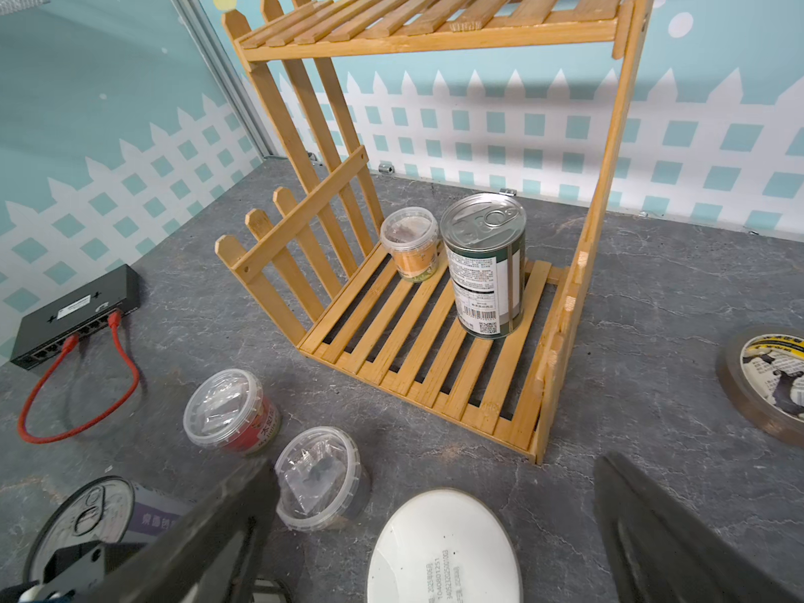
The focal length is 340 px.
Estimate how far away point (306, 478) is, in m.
0.271
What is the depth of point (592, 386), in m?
0.338
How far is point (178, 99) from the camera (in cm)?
67.3
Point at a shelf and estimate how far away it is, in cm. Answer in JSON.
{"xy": [428, 43], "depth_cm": 19.6}
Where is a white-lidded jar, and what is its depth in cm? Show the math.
Location: (442, 554)
Opposite edges: (375, 545), (512, 545)
Apparent span = 512 - 375 = 137 px
Real span ≈ 8.0 cm
Distance = focal length × real span / apparent span = 340 × 8.0 / 137 = 19.9 cm
